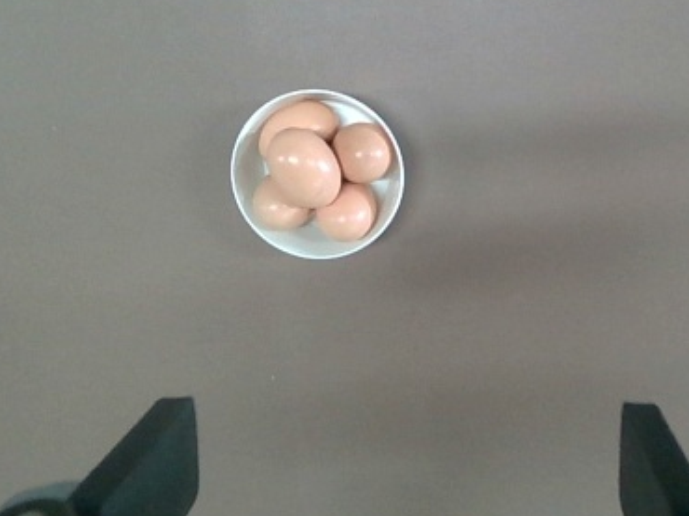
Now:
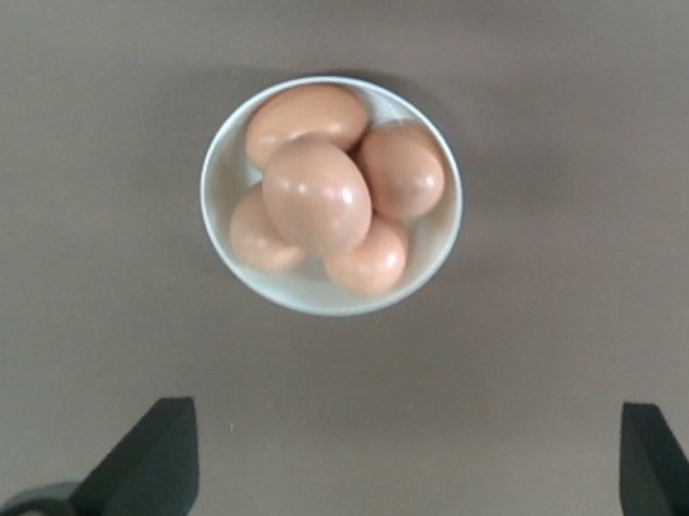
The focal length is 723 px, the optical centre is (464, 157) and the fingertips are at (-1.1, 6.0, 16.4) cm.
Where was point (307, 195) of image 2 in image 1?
[295, 164]
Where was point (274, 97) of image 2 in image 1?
[275, 110]
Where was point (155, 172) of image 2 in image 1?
[203, 179]
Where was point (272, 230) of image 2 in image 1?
[279, 198]
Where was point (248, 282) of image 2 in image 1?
[266, 238]
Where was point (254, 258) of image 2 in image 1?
[269, 219]
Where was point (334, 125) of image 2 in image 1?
[315, 126]
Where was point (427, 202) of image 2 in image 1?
[378, 169]
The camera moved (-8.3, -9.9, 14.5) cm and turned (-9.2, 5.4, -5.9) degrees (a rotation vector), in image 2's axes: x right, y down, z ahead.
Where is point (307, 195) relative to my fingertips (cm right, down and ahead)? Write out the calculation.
In image 1: (295, 164)
Lens distortion: small
With the camera's turn undone = (295, 164) rotated by (9.2, -5.4, 5.9) degrees = (225, 24)
Parallax in y = 24 - 195 = -171 px
Pixels from centre = 24 - 157 = -133 px
Depth = (focal length · move down - pixels from centre · move ahead) / parallax = (723 · (-9.9) - (-133) · 14.5) / (-171) = (-7157.7 - (-1928.5)) / (-171) = -5229.2 / (-171) = 30.6 cm
Right of the camera = (x - centre x) · depth / focal length = (307 - 464) · 30.6 / 723 = -6.6 cm
Down from the camera = (y - centre y) · depth / focal length = (195 - 157) · 30.6 / 723 = 1.6 cm
From the fingertips = (right, down, depth) - fingertips = (-6.6, 1.6, 30.6) - (-1.1, 6.0, 16.4) = (-5.5, -4.4, 14.2) cm
If I closed now, would that point be between the fingertips? no
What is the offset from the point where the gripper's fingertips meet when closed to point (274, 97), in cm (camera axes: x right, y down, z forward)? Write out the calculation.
In image 1: (275, 110)
Lens distortion: small
With the camera's turn undone = (275, 110) rotated by (9.2, -5.4, 5.9) degrees = (206, -36)
Parallax in y = -36 - 97 = -133 px
Pixels from centre = -36 - 157 = -193 px
Depth = (focal length · move down - pixels from centre · move ahead) / parallax = (723 · (-9.9) - (-193) · 14.5) / (-133) = (-7157.7 - (-2798.5)) / (-133) = -4359.2 / (-133) = 32.8 cm
Right of the camera = (x - centre x) · depth / focal length = (274 - 464) · 32.8 / 723 = -8.6 cm
Down from the camera = (y - centre y) · depth / focal length = (97 - 157) · 32.8 / 723 = -2.7 cm
From the fingertips = (right, down, depth) - fingertips = (-8.6, -2.7, 32.8) - (-1.1, 6.0, 16.4) = (-7.5, -8.7, 16.4) cm
If I closed now, would that point be between the fingertips? no
